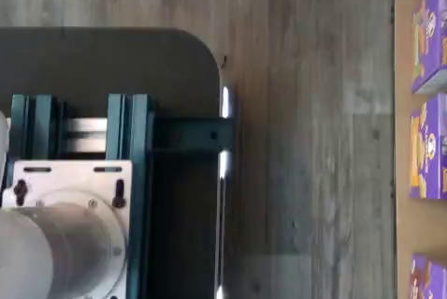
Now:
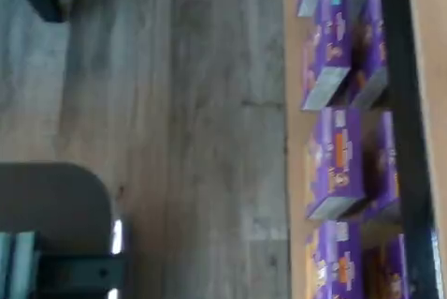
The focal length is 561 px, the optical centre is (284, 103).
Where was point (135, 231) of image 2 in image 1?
[240, 99]
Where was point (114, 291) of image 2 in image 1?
[224, 153]
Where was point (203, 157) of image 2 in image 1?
[305, 28]
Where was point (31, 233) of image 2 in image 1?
[144, 96]
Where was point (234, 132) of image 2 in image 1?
[337, 2]
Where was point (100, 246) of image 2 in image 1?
[210, 110]
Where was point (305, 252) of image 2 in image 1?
[410, 126]
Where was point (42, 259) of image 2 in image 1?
[156, 120]
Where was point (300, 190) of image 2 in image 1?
[407, 63]
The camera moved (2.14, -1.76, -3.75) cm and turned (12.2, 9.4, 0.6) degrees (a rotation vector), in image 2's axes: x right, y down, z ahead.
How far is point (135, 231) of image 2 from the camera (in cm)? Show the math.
Same point in image 1: (240, 99)
Lens distortion: small
Without the rotation = (240, 99) rotated by (-12.2, -9.4, -0.6) degrees = (144, 223)
Disparity in x = 144 − 135 = 9 px, too small to triangulate
Estimated depth ≈ 100.6 cm
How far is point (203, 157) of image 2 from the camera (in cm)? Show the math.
Same point in image 1: (305, 28)
Lens distortion: small
Without the rotation = (305, 28) rotated by (-12.2, -9.4, -0.6) degrees = (212, 148)
Disparity in x = 212 − 203 = 9 px, too small to triangulate
Estimated depth ≈ 107.0 cm
